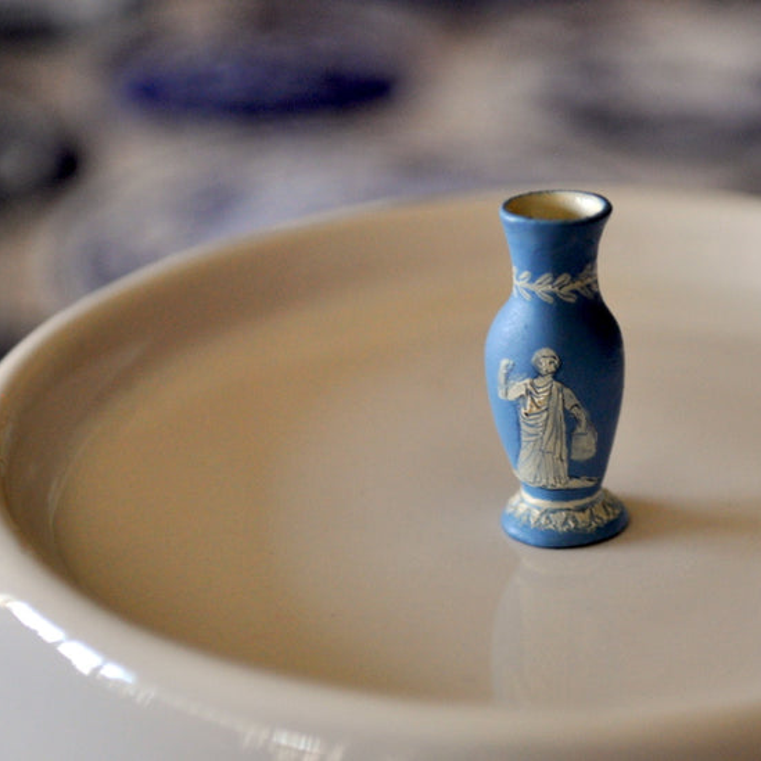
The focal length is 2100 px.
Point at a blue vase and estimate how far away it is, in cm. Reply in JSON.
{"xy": [556, 372], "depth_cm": 11.1}
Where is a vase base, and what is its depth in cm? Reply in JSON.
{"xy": [564, 520], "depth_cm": 11.6}
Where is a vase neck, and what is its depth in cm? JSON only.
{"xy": [553, 246], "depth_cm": 10.9}
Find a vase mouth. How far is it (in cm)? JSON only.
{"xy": [557, 207], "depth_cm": 11.4}
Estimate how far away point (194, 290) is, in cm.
14.1
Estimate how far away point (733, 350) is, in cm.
14.2
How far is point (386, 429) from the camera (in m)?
0.132
